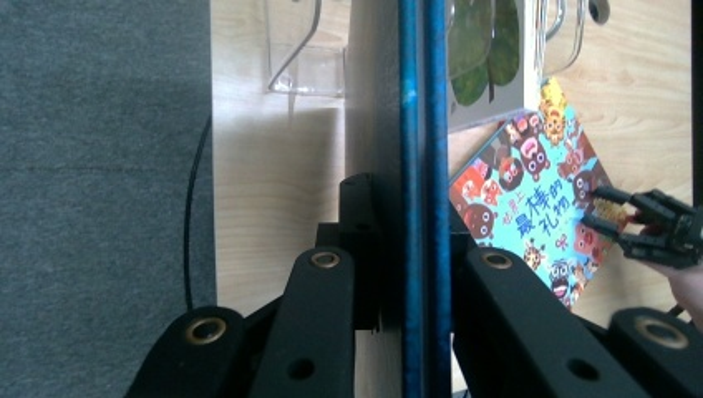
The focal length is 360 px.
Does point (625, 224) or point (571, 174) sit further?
point (625, 224)

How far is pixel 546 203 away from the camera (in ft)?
1.522

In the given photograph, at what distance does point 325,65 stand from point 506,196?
26.2 cm

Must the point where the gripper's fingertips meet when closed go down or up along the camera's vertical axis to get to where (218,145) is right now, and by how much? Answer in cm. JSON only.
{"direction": "up", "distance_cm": 5.1}

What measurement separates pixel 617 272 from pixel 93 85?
1.120m

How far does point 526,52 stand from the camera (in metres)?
0.292

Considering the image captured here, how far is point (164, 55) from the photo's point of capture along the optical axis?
891 millimetres

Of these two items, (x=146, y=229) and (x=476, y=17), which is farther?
(x=146, y=229)

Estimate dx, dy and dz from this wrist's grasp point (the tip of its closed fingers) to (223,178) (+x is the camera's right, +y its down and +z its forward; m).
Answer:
(-0.127, -0.021, 0.216)

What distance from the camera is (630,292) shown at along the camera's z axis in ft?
1.874

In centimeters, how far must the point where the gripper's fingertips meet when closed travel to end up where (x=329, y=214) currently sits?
25.9

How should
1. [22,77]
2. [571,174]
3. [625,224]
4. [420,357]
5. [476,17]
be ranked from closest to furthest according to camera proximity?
[420,357] → [476,17] → [571,174] → [625,224] → [22,77]

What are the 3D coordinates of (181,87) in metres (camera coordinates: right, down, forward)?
(-0.429, -0.283, 0.906)

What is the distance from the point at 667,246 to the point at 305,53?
1.589 ft

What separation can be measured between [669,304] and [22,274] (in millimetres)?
1276

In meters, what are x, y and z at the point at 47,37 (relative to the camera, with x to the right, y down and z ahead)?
(-0.680, -0.362, 0.800)

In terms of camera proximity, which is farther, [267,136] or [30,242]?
[30,242]

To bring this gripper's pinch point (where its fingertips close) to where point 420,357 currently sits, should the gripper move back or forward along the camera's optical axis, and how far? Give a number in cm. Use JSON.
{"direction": "back", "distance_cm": 4.5}

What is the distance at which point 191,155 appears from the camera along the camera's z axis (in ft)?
3.001

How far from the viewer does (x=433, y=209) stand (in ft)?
0.220

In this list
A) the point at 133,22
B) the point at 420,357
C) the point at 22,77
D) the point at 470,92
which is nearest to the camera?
the point at 420,357

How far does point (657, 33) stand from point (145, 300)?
46.30 inches

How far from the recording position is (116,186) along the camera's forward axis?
851 mm

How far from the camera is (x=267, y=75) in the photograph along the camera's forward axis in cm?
34.3

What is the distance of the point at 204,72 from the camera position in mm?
927

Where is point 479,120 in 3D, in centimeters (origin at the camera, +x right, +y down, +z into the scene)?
(12.2, -7.5, 34.2)

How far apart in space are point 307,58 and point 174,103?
0.680m
